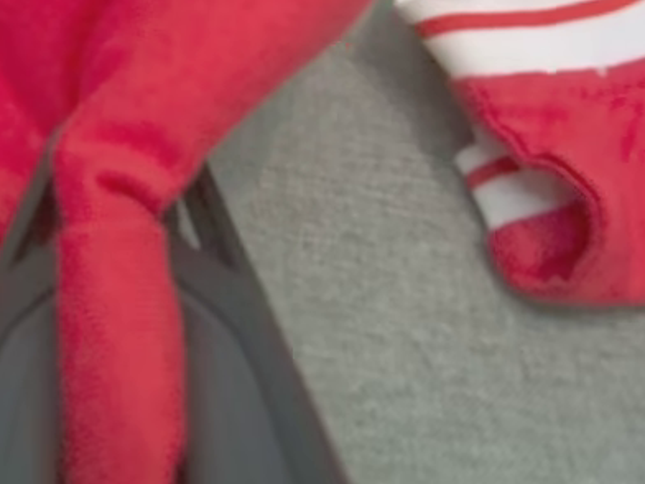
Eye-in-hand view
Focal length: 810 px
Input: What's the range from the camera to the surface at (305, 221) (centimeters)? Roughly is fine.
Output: 14 centimeters from the camera.
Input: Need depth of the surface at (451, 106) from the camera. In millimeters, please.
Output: It's roughly 161 millimeters from the lens.
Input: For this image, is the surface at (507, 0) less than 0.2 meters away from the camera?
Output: yes
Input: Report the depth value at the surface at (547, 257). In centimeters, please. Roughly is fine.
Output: Its depth is about 14 centimeters.
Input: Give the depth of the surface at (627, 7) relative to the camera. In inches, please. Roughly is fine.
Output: That's 6 inches.
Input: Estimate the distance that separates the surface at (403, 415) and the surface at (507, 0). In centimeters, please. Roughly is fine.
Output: approx 7 centimeters
